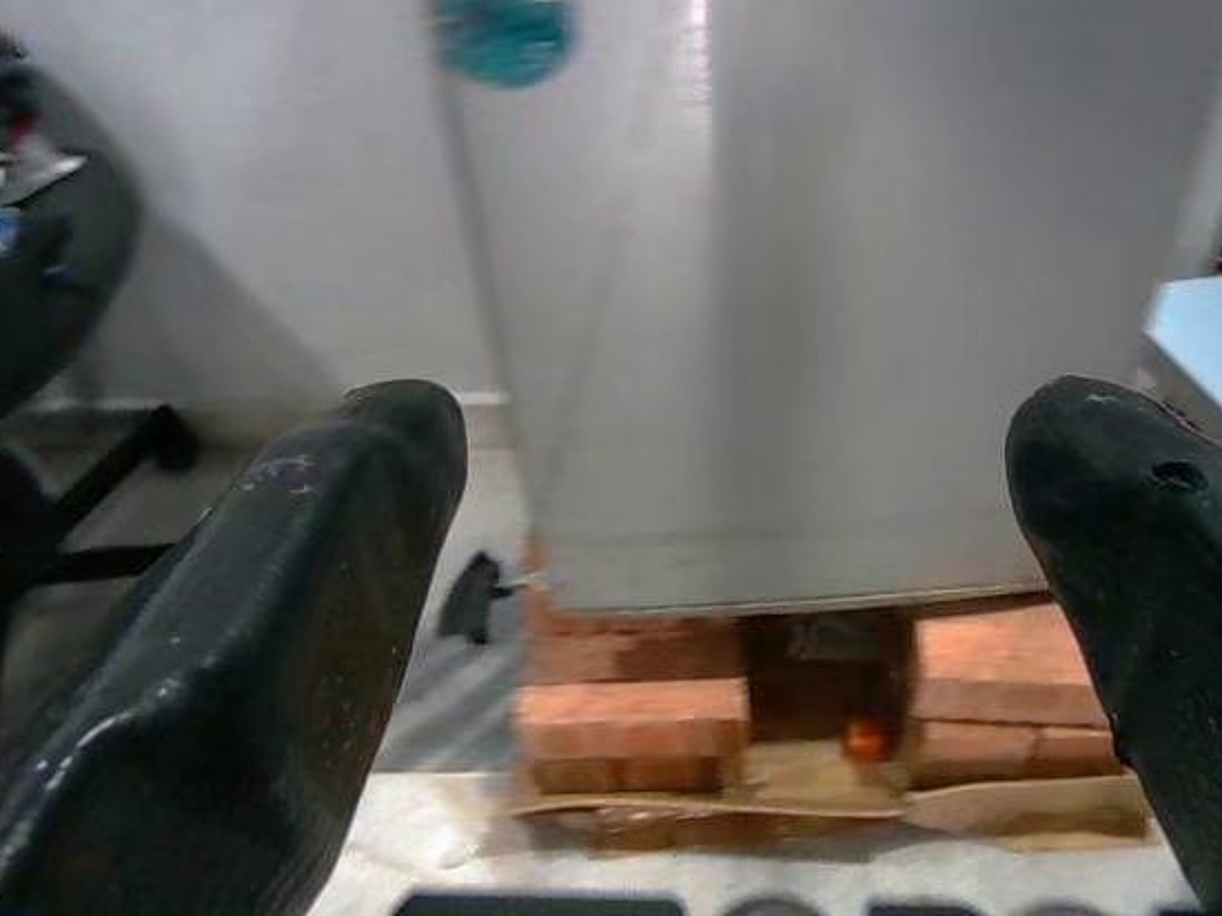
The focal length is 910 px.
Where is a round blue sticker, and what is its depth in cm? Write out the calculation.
Location: (502, 7)
Endpoints: (438, 21), (573, 21)
Apparent size = 573 − 438 = 135 px
Physical size ≈ 7.0 cm
Distance = focal length × physical size / apparent size = 910 × 7.0 / 135 = 47.2 cm
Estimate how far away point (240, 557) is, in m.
0.063
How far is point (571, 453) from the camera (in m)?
0.649
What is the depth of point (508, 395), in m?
0.620
